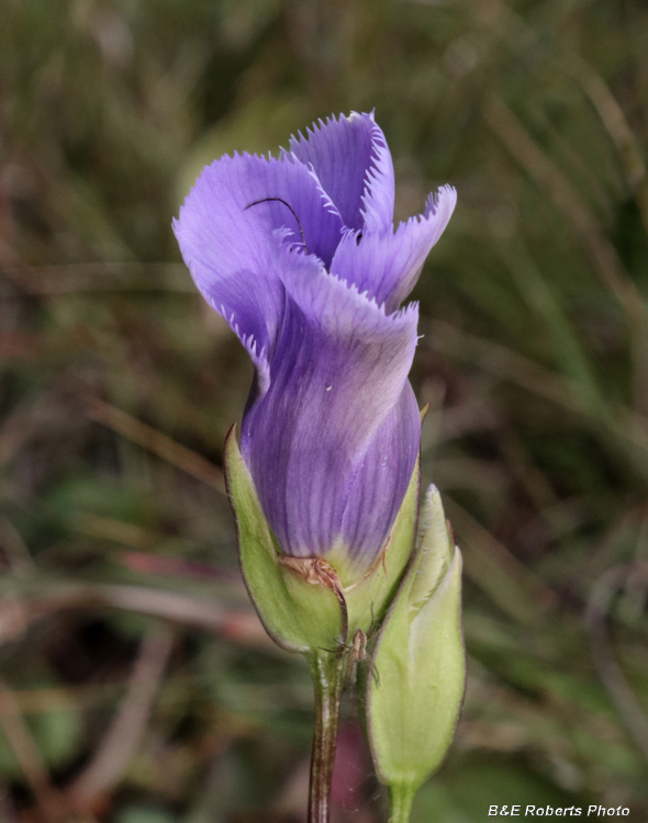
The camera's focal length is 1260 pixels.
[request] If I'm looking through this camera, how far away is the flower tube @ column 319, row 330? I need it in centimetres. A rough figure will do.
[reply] Approx. 11 cm.
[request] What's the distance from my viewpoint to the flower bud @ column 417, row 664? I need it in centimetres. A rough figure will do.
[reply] Approx. 12 cm.
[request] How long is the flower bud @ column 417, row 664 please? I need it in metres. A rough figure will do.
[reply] Approx. 0.03 m.
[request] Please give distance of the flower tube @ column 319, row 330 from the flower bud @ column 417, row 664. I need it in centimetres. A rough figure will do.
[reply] Approx. 3 cm.
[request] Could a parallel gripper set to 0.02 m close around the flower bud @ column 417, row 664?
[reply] Yes.
